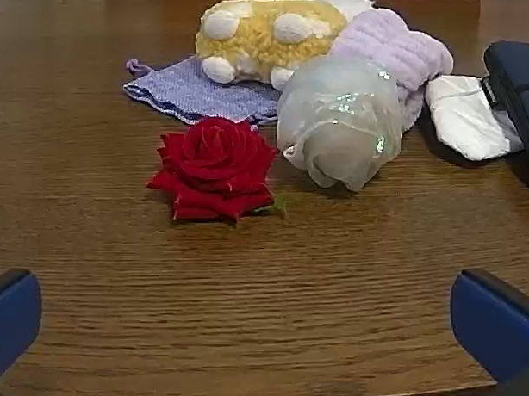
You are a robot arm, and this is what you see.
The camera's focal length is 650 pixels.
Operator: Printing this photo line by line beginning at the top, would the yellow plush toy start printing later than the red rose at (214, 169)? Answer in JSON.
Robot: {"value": "no"}
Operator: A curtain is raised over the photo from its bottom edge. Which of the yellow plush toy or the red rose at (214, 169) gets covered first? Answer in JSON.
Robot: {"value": "the red rose"}
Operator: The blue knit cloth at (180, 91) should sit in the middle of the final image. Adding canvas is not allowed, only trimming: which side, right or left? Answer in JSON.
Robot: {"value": "right"}
